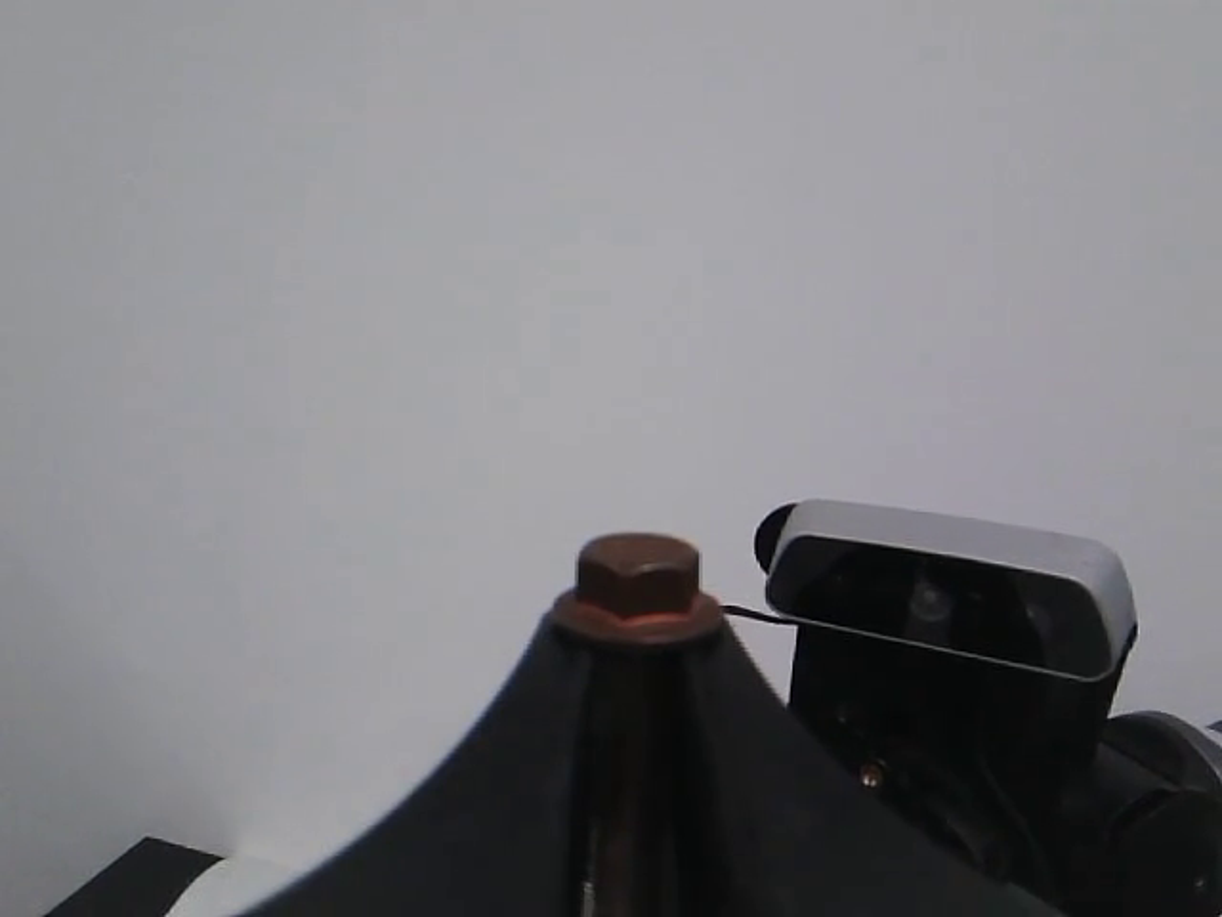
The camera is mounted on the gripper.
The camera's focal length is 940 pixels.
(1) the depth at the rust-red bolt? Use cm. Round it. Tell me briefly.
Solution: It's about 10 centimetres away.
